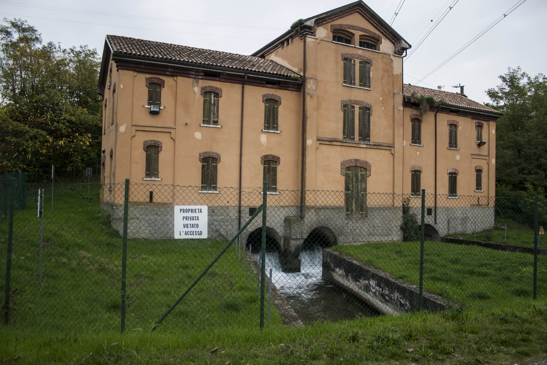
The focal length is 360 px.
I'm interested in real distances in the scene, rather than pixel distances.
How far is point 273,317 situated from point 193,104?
12.7 metres

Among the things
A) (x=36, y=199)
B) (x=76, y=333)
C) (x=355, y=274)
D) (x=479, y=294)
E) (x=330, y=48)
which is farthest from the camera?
(x=330, y=48)

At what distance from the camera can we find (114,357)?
4512mm

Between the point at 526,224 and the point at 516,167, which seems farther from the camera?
the point at 516,167

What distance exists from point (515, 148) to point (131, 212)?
31259mm

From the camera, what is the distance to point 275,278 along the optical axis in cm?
1579

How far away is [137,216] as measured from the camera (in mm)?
16656

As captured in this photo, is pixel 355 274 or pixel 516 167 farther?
pixel 516 167

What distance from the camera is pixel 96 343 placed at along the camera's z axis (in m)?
4.74

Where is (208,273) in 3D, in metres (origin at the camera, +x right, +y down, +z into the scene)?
(-2.05, 2.89, 11.39)

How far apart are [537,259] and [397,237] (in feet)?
27.4

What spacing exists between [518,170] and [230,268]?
28.7m

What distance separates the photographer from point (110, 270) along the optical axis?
10.3 metres

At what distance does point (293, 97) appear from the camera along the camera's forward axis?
19766 mm

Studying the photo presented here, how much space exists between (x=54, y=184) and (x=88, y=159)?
2475 cm

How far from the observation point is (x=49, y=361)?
4.40 m

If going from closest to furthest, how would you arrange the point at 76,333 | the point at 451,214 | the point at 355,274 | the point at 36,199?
the point at 76,333 < the point at 355,274 < the point at 36,199 < the point at 451,214

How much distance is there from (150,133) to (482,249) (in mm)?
16181

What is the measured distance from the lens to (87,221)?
16359 mm

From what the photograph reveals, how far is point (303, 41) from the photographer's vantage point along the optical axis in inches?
770

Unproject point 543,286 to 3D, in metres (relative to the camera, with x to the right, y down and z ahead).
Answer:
(6.98, 2.69, 9.29)

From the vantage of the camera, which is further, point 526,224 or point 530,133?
point 530,133

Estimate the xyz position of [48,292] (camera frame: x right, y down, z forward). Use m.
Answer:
(-4.87, 2.38, 7.77)
